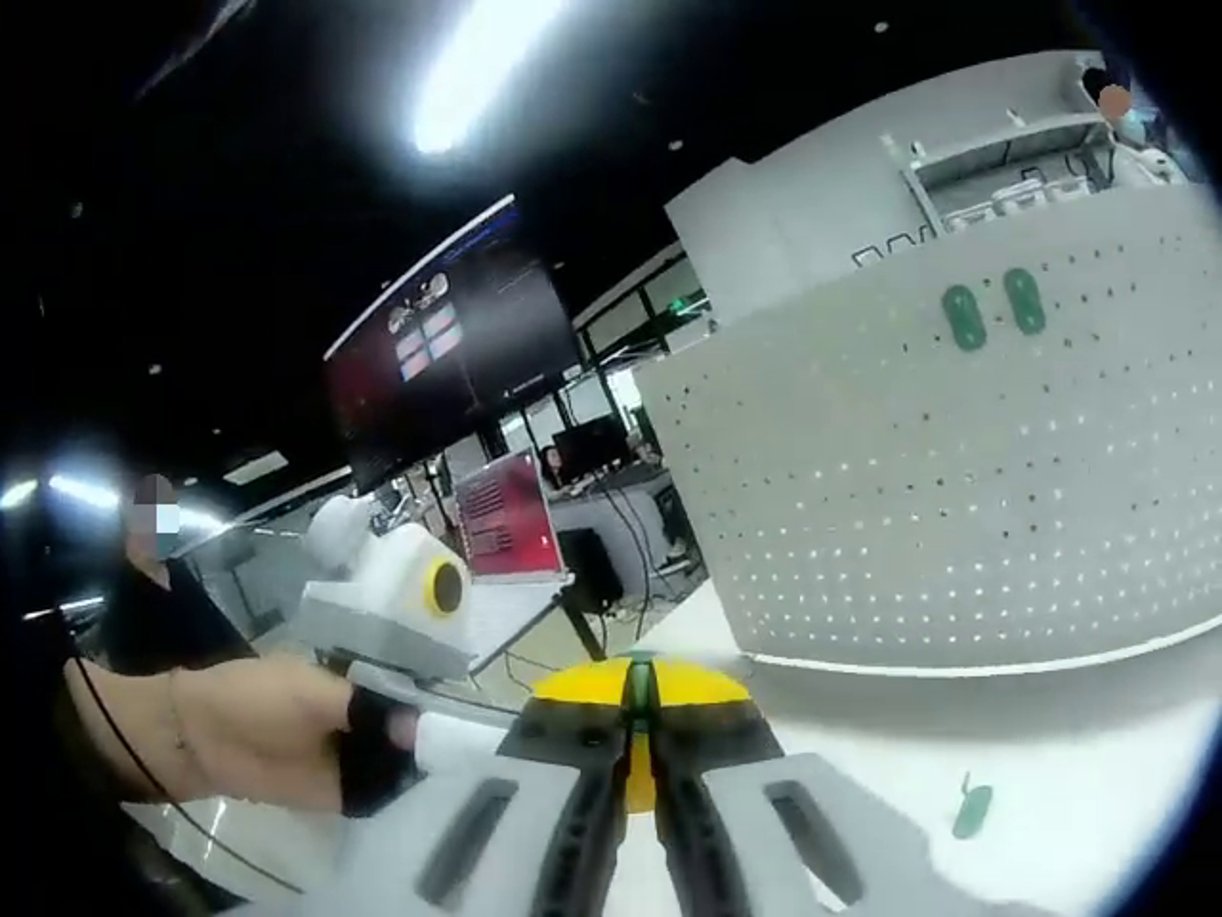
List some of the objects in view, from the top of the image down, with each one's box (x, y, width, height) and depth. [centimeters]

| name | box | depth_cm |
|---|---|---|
| large black monitor | [325, 197, 254, 296] | 61.3 |
| black computer monitor | [554, 415, 78, 66] | 317.6 |
| black office chair | [558, 529, 66, 86] | 266.2 |

